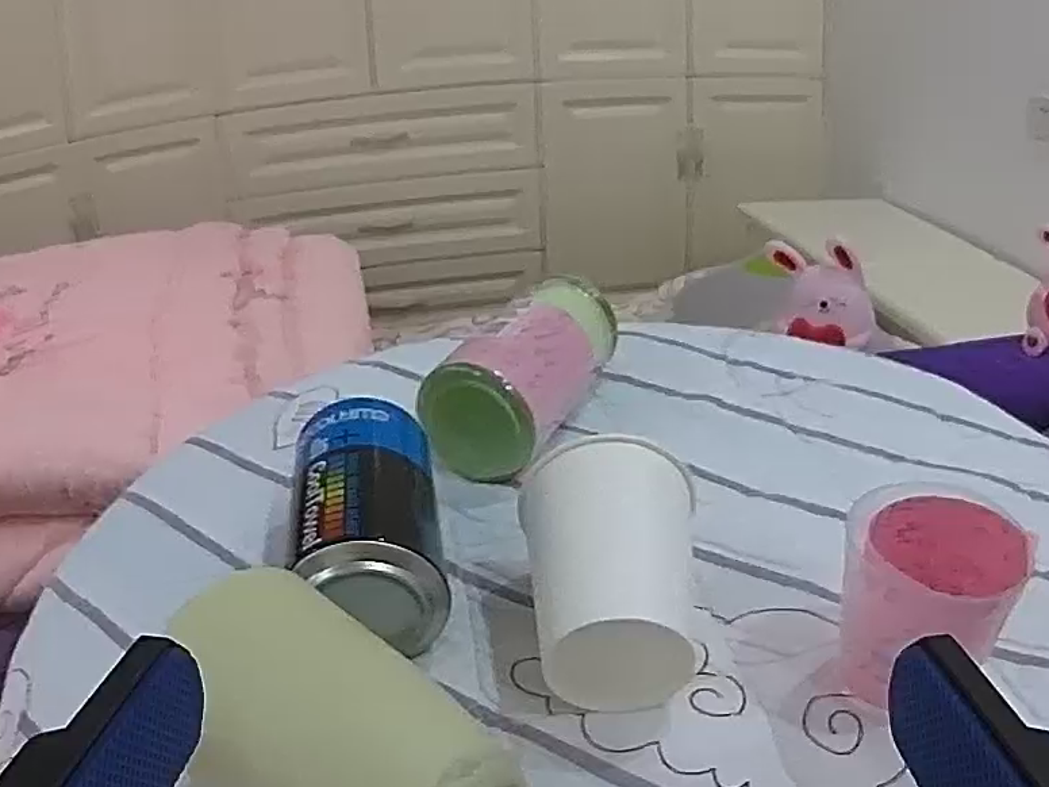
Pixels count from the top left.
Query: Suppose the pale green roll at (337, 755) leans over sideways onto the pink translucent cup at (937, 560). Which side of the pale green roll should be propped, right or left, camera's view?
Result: right
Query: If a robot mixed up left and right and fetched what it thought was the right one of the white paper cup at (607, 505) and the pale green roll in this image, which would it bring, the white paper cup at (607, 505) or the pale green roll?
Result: the pale green roll
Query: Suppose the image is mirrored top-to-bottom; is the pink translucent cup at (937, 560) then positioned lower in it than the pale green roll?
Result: yes
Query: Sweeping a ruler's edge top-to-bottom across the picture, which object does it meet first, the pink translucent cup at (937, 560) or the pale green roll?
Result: the pink translucent cup
